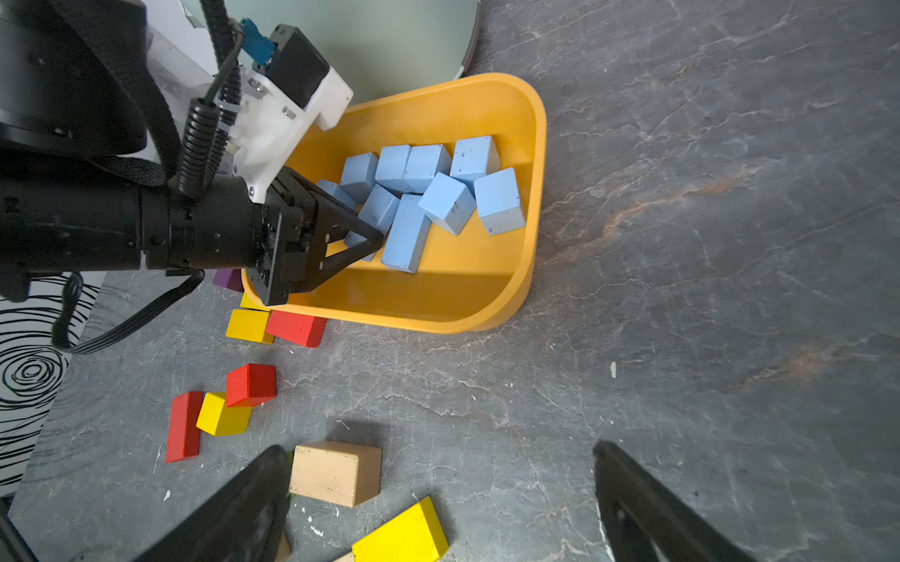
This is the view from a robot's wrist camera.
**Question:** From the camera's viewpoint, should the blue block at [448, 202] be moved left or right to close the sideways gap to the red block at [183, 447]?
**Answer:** left

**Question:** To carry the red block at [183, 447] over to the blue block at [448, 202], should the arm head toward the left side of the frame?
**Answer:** no

